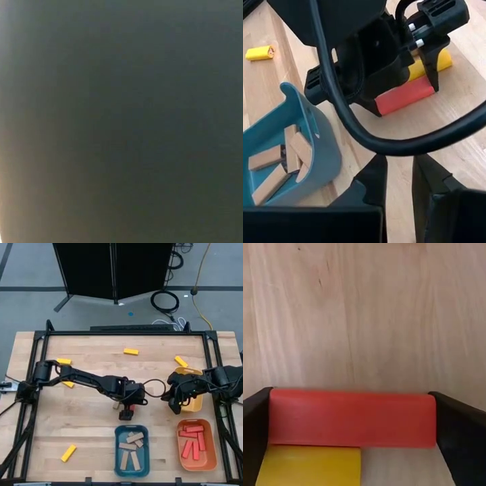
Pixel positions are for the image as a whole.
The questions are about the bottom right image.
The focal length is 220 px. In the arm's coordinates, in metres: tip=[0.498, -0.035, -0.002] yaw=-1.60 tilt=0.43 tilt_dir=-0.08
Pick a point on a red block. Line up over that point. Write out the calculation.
Red block: at (352, 419)
Where the gripper would land: (354, 404)
Error right in the picture ~ -0.003 m
Error up in the picture ~ -0.005 m
Picture right, in the arm's axes = (cos(yaw), sin(yaw)) = (cos(-1.60), sin(-1.60)) = (-0.029, -1.000)
Picture up, in the arm's axes = (-sin(yaw), cos(yaw)) = (1.000, -0.029)
Move = error right * picture right + error up * picture up = -0.003 * (-0.029, -1.000) + (-0.005) * (1.000, -0.029) = (-0.005, 0.003) m
Goal = tip + move = (0.498, -0.035) + (-0.005, 0.003) = (0.493, -0.032) m
Length of the move = sqrt((-0.005)**2 + 0.003**2) = 0.006 m
Lined up before moving (within 0.02 m)? 0.006 < 0.02, so yes
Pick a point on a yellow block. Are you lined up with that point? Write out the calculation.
Yellow block: at (309, 466)
Where the gripper would land: (354, 404)
Error right in the picture ~ -0.021 m
Error up in the picture ~ -0.025 m
Picture right, in the arm's axes = (cos(yaw), sin(yaw)) = (cos(-1.60), sin(-1.60)) = (-0.029, -1.000)
Picture up, in the arm's axes = (-sin(yaw), cos(yaw)) = (1.000, -0.029)
Move = error right * picture right + error up * picture up = -0.021 * (-0.029, -1.000) + (-0.025) * (1.000, -0.029) = (-0.024, 0.022) m
Goal = tip + move = (0.498, -0.035) + (-0.024, 0.022) = (0.474, -0.013) m
Length of the move = sqrt((-0.024)**2 + 0.022**2) = 0.033 m
Lined up (within 0.02 m)? 0.033 >= 0.02, so no
